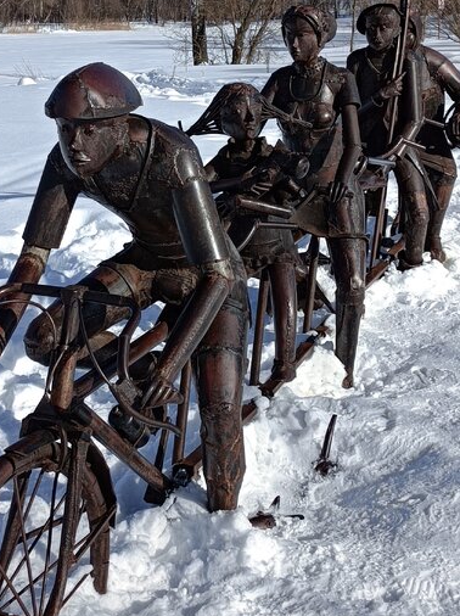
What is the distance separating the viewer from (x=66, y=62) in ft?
74.8

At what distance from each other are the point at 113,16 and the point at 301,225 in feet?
174

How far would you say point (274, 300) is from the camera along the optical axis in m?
4.26

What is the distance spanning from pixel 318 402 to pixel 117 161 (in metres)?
1.82

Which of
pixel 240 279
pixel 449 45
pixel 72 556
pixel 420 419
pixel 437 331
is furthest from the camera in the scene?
pixel 449 45

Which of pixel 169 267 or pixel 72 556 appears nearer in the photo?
pixel 72 556

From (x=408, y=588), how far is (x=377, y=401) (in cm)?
137

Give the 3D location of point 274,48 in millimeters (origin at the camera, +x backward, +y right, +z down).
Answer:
(-23855, 1096, -6368)

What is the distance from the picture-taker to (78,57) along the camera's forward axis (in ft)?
78.7

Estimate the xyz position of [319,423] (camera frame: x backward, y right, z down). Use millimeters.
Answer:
(-3993, 346, 443)

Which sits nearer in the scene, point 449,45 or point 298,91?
point 298,91

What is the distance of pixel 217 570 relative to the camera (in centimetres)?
300

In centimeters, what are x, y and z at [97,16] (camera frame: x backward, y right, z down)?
(-5312, -729, -1613)

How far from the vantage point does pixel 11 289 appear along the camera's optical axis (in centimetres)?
249

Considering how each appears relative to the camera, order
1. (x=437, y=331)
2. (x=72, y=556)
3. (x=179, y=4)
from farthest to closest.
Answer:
1. (x=179, y=4)
2. (x=437, y=331)
3. (x=72, y=556)

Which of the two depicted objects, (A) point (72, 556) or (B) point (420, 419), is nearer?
(A) point (72, 556)

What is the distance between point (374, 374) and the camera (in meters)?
4.59

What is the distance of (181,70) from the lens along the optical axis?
18.7 metres

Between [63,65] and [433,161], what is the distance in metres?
17.3

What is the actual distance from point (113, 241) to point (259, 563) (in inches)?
149

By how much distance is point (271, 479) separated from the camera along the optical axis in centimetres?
362

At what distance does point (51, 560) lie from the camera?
3.06m

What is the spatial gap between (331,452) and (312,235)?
1151 millimetres
